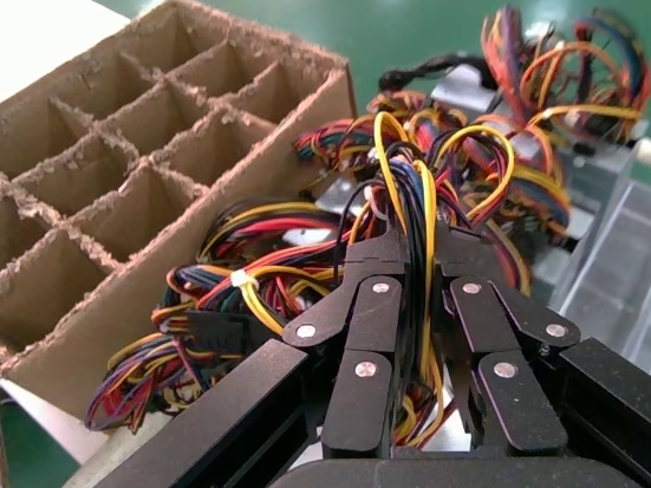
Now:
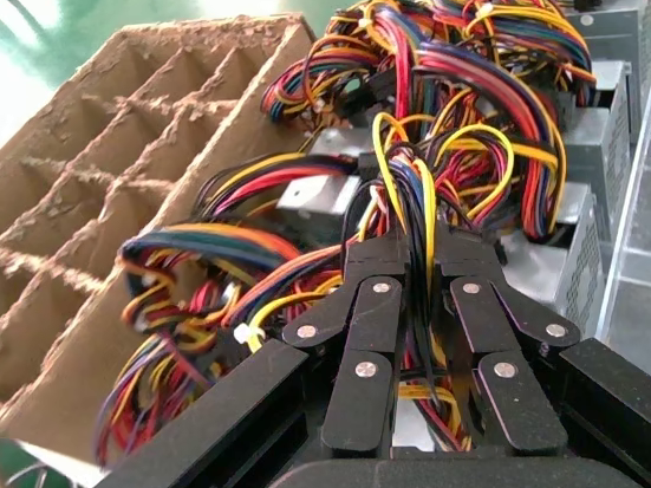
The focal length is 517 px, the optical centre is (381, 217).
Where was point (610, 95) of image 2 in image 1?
[575, 242]
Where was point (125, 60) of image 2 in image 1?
[168, 28]
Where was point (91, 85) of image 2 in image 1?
[131, 44]
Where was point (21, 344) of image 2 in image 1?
[25, 287]
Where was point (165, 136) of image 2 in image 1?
[195, 130]
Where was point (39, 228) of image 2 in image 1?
[56, 176]
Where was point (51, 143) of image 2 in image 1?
[80, 88]
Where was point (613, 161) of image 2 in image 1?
[560, 290]
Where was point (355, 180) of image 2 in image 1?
hidden
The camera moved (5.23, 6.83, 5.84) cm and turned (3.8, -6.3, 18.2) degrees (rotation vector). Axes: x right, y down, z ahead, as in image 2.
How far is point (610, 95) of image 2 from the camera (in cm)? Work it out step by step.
Match in image 1: (575, 242)
Lens distortion: small
With the camera's turn undone = (575, 242) rotated by (-3.8, 6.3, -18.2) degrees = (646, 204)
Parallax in y = 204 − 95 = 109 px
Pixels from centre = 204 − 217 = -13 px
Depth = (focal length × move down − pixels from centre × move ahead) / parallax = (517 × 6.83 − (-13) × 5.84) / 109 = (3531.11 − (-75.92)) / 109 = 3607.03 / 109 = 33.1 cm
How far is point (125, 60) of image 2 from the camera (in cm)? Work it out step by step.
Match in image 1: (168, 28)
Lens distortion: small
With the camera's turn undone = (168, 28) rotated by (-3.8, 6.3, -18.2) degrees = (194, 135)
Parallax in y = 135 − 60 = 75 px
Pixels from centre = 135 − 217 = -82 px
Depth = (focal length × move down − pixels from centre × move ahead) / parallax = (517 × 6.83 − (-82) × 5.84) / 75 = (3531.11 − (-478.88)) / 75 = 4009.99 / 75 = 53.5 cm
